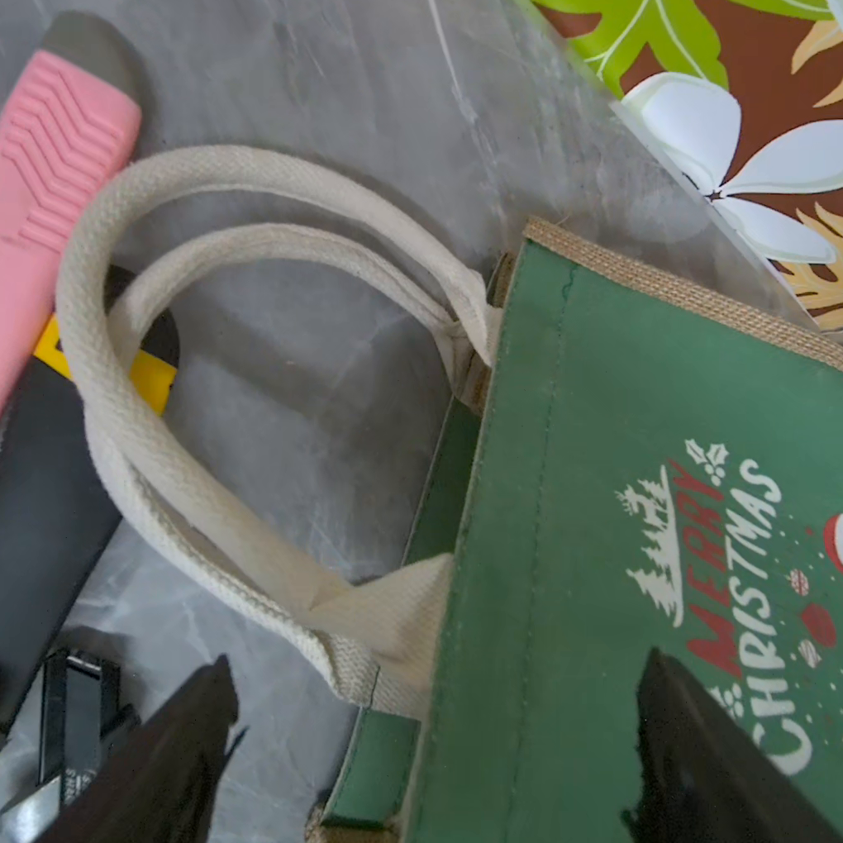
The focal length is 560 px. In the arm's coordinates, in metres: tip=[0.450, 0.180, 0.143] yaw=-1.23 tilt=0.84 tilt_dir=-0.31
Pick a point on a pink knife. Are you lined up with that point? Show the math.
Pink knife: pixel (73, 114)
Going straight down, the gripper lands at: (299, 624)
Error right in the picture: about -0.062 m
Error up in the picture: about 0.139 m
Picture right, in the arm's axes = (cos(yaw), sin(yaw)) = (cos(-1.23), sin(-1.23)) = (0.334, -0.942)
Picture up, in the arm's axes = (-sin(yaw), cos(yaw)) = (0.942, 0.334)
Move = error right * picture right + error up * picture up = -0.062 * (0.334, -0.942) + 0.139 * (0.942, 0.334) = (0.110, 0.105) m
New position = tip + move = (0.450, 0.180) + (0.110, 0.105) = (0.560, 0.285) m
Length of the move = sqrt(0.110^2 + 0.105^2) = 0.152 m
Lined up (within 0.02 m)? 0.152 >= 0.02, so no
